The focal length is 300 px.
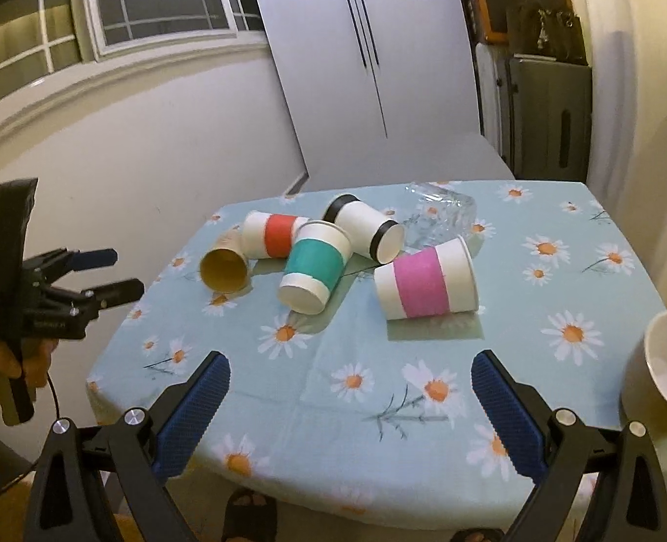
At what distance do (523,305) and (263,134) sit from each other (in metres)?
1.414

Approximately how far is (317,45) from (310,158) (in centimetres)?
67.7

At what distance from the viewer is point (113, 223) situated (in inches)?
26.11

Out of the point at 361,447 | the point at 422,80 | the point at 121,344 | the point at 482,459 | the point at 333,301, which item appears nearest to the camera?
the point at 482,459

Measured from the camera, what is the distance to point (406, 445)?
0.200 metres

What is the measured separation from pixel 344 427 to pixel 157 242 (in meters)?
0.845

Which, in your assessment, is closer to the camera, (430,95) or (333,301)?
(333,301)

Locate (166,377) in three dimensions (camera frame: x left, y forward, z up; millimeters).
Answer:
(209, 315, -131)

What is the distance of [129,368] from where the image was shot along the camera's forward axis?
0.339m

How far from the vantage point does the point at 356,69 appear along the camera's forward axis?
126.7 cm

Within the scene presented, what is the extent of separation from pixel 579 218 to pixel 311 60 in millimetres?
1469

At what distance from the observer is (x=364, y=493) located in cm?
17.9

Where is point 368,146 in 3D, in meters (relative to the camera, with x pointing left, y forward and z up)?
(-0.104, 0.868, 0.385)

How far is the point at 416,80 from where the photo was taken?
122.6 centimetres

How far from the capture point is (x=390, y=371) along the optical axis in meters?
0.258

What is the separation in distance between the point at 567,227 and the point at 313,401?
40.3 centimetres

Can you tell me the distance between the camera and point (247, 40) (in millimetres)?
1120

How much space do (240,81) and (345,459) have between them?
1456mm

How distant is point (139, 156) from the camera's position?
724mm

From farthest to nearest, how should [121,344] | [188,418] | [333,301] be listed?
[121,344], [333,301], [188,418]

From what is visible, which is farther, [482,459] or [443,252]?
[443,252]

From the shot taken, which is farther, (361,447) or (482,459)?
(361,447)

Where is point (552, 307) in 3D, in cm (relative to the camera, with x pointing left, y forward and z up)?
(-22.7, 25.0, -3.8)
